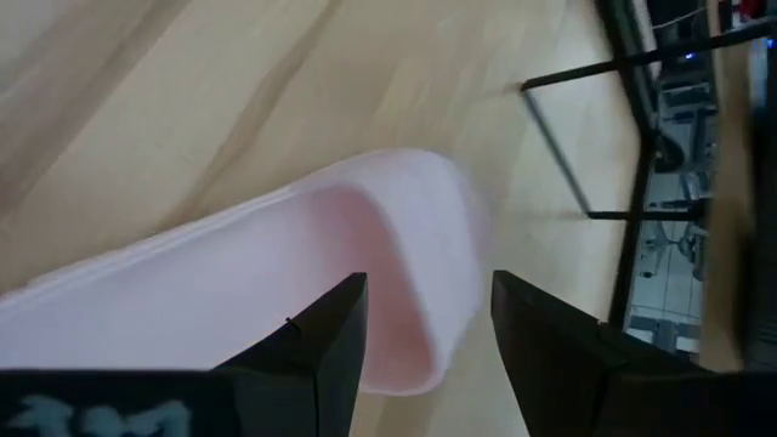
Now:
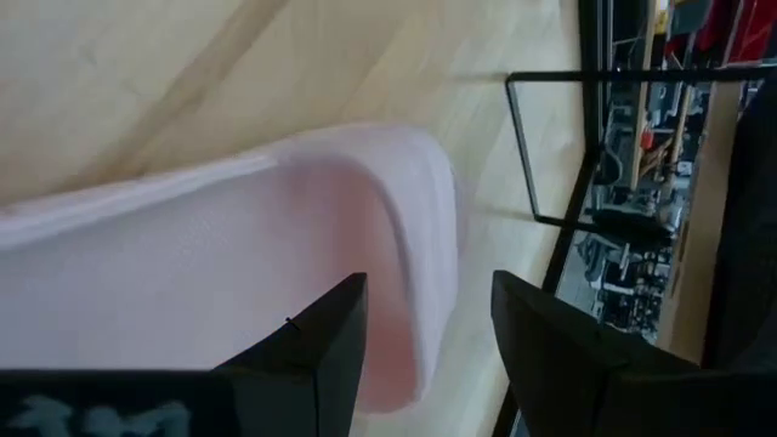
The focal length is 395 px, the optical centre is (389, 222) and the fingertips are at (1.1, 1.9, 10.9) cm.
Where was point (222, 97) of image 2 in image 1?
[256, 151]
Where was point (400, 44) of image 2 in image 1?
[401, 80]
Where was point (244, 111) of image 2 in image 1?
[275, 158]
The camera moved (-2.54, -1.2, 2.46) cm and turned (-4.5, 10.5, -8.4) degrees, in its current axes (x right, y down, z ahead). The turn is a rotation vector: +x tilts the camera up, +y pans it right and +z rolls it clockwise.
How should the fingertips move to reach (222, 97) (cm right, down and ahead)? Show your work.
Match in image 1: (256, 151)
Lens distortion: small
Without the rotation = (256, 151) rotated by (4.5, -10.5, 8.4) degrees = (181, 85)
Disparity in x = 181 − 222 = -41 px
Pixels from centre = 181 − 389 = -208 px
Depth = (focal length × move right − pixels from centre × move ahead) ÷ disparity = (395 × (-2.54) − (-208) × 2.46) ÷ (-41) = (-1003.3 − (-511.68)) ÷ (-41) = -491.62 ÷ (-41) = 12.0 cm
Right of the camera = (x − centre x) × depth ÷ focal length = (222 − 389) × 12.0 ÷ 395 = -5.1 cm
Down from the camera = (y − centre y) × depth ÷ focal length = (97 − 222) × 12.0 ÷ 395 = -3.8 cm
Offset = (right, down, depth) − fingertips = (-5.1, -3.8, 12.0) − (1.1, 1.9, 10.9) = (-6.2, -5.7, 1.1) cm
Between the fingers? no
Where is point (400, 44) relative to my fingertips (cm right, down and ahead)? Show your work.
Match in image 1: (401, 80)
Lens distortion: small
Without the rotation = (401, 80) rotated by (4.5, -10.5, 8.4) degrees = (352, 41)
Disparity in x = 352 − 400 = -48 px
Pixels from centre = 352 − 389 = -37 px
Depth = (focal length × move right − pixels from centre × move ahead) ÷ disparity = (395 × (-2.54) − (-37) × 2.46) ÷ (-48) = (-1003.3 − (-91.02)) ÷ (-48) = -912.28 ÷ (-48) = 19.0 cm
Right of the camera = (x − centre x) × depth ÷ focal length = (400 − 389) × 19.0 ÷ 395 = 0.5 cm
Down from the camera = (y − centre y) × depth ÷ focal length = (44 − 222) × 19.0 ÷ 395 = -8.6 cm
Offset = (right, down, depth) − fingertips = (0.5, -8.6, 19.0) − (1.1, 1.9, 10.9) = (-0.6, -10.5, 8.1) cm
Between the fingers? no
